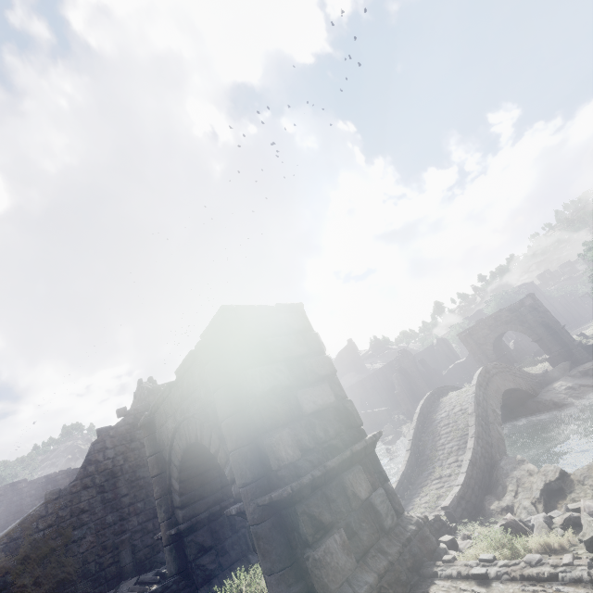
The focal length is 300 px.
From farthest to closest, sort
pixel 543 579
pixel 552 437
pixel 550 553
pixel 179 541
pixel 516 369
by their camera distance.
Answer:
pixel 516 369 > pixel 552 437 > pixel 179 541 > pixel 550 553 > pixel 543 579

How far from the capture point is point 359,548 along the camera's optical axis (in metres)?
5.24

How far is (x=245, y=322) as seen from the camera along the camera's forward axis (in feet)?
22.4

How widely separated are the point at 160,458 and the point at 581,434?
21596mm

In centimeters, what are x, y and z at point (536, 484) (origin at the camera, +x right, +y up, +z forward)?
(775, -605, 956)

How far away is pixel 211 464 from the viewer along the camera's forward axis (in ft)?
30.8

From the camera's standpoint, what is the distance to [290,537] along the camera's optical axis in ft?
16.9

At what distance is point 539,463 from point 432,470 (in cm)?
560

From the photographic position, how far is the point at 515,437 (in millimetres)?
19094

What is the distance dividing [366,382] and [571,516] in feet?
159

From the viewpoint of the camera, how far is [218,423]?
22.8 ft

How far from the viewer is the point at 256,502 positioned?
5375 mm

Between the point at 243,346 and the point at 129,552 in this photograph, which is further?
the point at 129,552

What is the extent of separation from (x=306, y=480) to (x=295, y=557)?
1.27 meters

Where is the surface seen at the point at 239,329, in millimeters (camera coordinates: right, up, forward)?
(-1269, -733, 6605)

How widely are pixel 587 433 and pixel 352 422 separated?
18110 millimetres

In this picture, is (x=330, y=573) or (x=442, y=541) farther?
(x=442, y=541)

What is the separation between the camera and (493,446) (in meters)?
13.2

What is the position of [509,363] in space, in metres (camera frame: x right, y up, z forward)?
(21.61, -6.83, 30.12)

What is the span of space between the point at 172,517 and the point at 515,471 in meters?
11.9

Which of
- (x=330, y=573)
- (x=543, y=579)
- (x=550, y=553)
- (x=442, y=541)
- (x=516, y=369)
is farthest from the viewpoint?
(x=516, y=369)

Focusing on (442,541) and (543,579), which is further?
(442,541)

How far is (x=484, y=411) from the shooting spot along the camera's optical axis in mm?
14539
